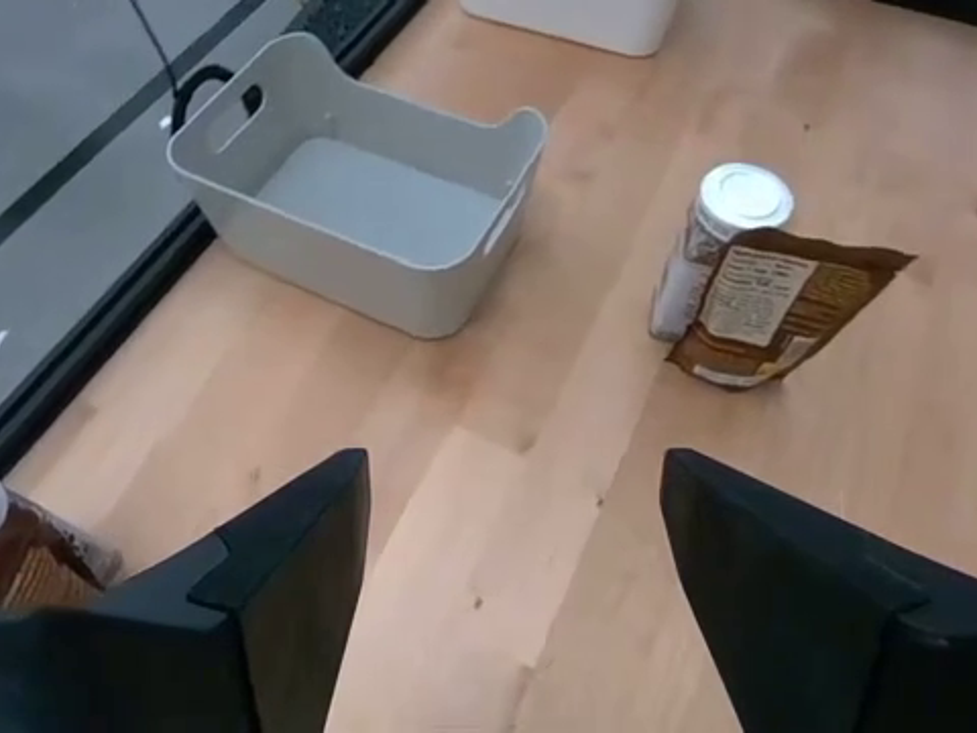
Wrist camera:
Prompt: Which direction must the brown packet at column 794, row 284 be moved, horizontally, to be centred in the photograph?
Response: left

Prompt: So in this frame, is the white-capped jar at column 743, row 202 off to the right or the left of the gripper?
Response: right

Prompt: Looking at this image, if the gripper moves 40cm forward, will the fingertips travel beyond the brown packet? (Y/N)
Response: Y

